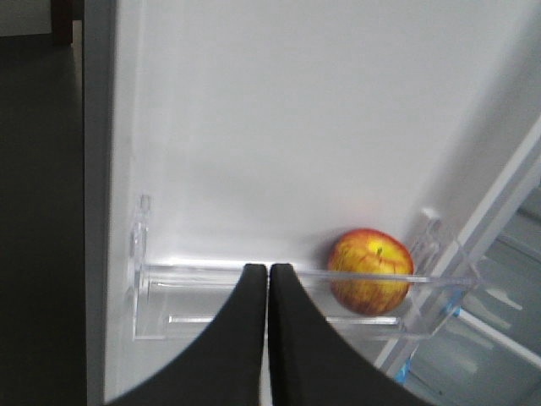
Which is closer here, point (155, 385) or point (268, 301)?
point (155, 385)

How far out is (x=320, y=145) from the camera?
0.35 metres

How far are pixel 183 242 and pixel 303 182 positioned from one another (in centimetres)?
11.6

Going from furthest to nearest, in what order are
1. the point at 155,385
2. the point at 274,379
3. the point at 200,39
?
1. the point at 200,39
2. the point at 274,379
3. the point at 155,385

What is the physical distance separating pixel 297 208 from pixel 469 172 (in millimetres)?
162

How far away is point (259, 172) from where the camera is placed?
35.0 centimetres

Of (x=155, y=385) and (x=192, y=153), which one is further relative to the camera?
(x=192, y=153)

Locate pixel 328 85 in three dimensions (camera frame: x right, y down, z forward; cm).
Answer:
(4.5, -7.9, 32.3)

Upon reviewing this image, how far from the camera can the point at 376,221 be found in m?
0.41

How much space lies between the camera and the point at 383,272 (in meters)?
0.36

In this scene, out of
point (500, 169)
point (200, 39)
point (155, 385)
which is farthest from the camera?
point (500, 169)

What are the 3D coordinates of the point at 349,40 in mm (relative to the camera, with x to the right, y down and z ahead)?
(58, -108, 307)

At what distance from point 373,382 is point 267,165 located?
0.29m

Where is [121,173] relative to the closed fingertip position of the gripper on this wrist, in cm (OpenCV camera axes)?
(-10.2, -4.0, 17.0)

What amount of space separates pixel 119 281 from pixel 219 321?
0.29 metres

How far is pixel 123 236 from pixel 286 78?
172 millimetres

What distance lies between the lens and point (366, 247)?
1.244 feet

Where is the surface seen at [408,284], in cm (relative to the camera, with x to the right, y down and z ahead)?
(12.1, 8.4, 36.8)

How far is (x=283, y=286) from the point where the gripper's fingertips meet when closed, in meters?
0.02

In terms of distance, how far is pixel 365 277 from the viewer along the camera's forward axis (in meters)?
0.35

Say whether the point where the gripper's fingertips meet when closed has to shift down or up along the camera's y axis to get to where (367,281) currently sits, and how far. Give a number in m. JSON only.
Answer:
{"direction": "down", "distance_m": 0.049}

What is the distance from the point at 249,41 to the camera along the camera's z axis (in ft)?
0.95

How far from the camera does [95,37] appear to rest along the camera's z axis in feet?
0.79

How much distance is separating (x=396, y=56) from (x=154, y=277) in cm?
26.5

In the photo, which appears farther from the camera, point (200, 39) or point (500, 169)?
point (500, 169)

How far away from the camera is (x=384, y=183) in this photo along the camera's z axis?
0.39 meters

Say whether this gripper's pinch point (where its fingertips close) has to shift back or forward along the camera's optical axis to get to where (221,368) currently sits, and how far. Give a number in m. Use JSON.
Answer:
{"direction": "back", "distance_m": 0.052}
